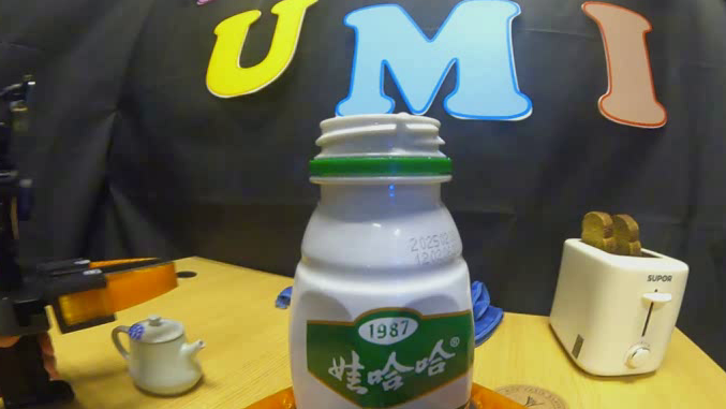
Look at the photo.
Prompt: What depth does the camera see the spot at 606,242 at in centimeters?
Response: 34.9 cm

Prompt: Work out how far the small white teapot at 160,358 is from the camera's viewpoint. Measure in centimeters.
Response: 25.8 cm

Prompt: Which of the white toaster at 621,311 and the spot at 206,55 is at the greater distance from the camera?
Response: The spot at 206,55

